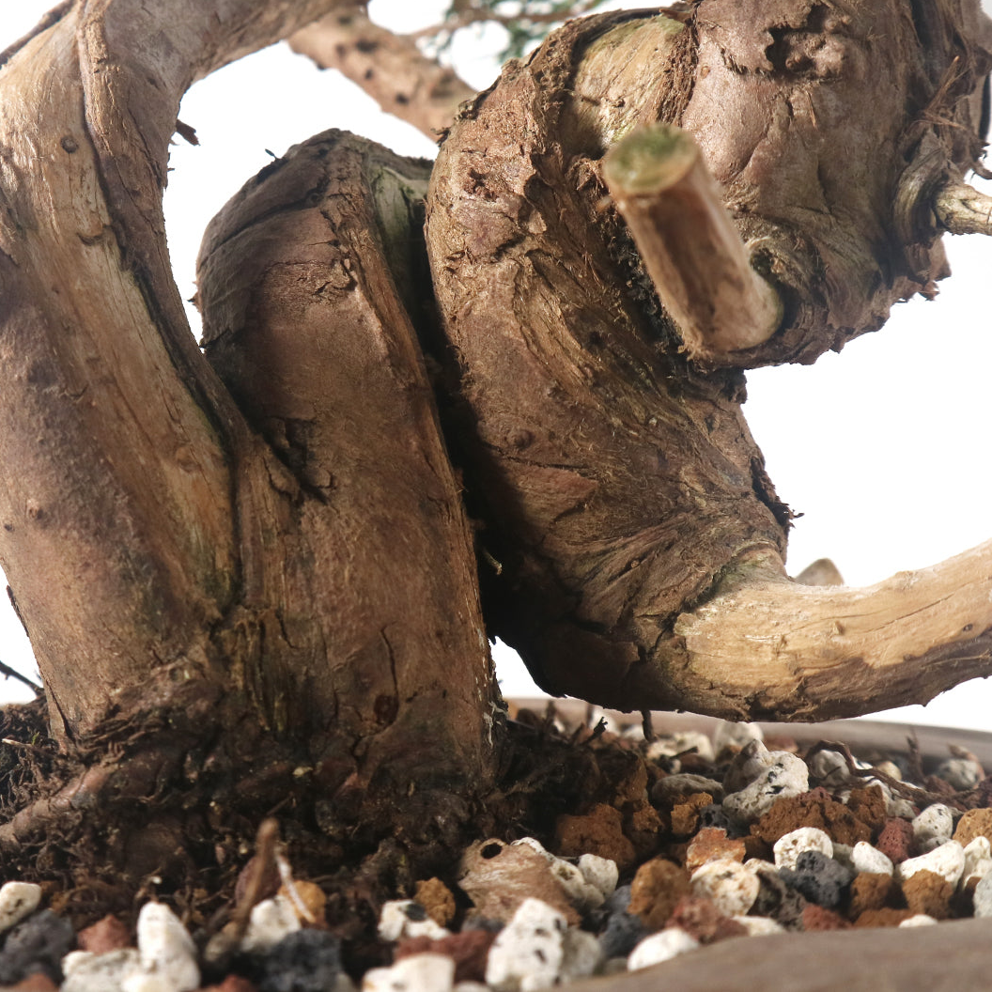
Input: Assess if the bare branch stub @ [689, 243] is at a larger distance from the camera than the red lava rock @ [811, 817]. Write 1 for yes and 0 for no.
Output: 0
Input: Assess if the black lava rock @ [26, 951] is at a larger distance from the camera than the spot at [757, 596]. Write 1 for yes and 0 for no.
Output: 0
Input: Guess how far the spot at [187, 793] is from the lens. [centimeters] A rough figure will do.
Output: 17 cm
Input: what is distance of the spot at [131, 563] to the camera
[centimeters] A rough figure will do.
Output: 18 cm
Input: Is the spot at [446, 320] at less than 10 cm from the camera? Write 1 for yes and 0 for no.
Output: 0
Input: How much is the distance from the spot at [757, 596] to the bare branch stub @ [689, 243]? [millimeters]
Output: 56 mm
